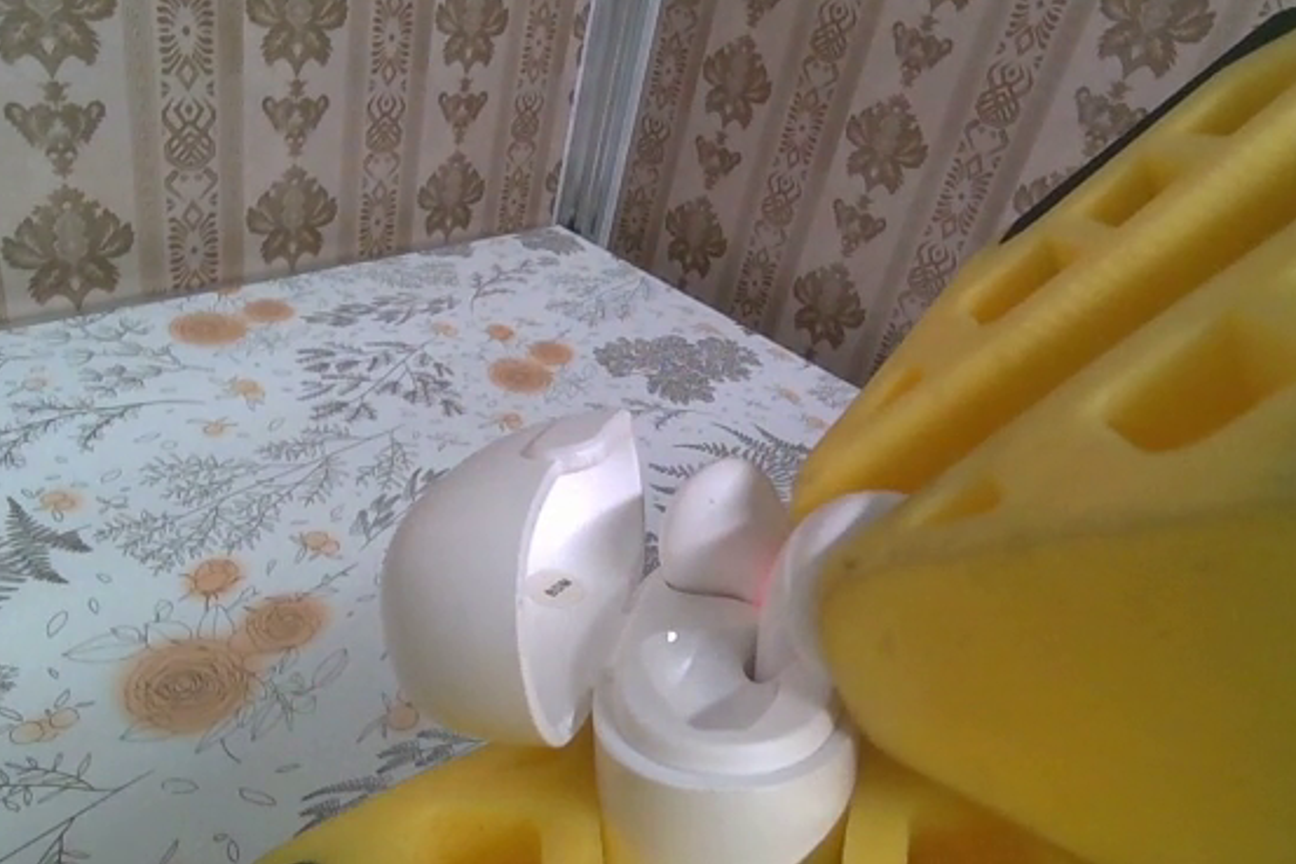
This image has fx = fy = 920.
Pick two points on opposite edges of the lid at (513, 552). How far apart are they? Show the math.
True size ≈ 2.4 cm
Opposite edges: (513, 434), (513, 743)
Apparent size = 743 - 434 = 309 px
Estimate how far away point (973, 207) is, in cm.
65.8
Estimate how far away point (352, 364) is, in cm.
53.8
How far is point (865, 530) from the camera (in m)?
0.062
